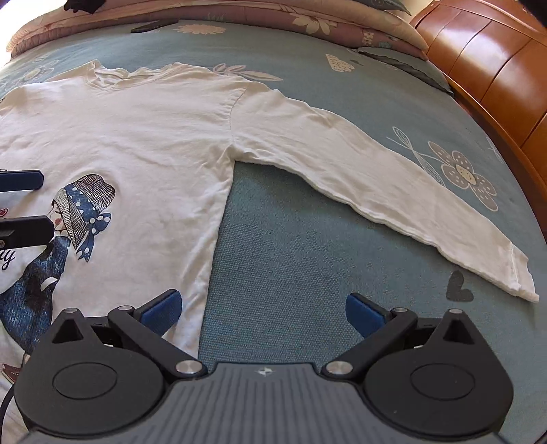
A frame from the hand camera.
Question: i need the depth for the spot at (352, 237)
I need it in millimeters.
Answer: about 196 millimeters

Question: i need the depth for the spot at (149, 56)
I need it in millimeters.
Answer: about 366 millimeters

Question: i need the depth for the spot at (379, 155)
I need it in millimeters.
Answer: about 270 millimeters

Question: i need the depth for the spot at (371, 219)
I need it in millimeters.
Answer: about 209 millimeters

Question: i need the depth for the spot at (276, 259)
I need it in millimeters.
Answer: about 175 millimeters

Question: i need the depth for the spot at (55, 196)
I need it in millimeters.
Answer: about 166 millimeters

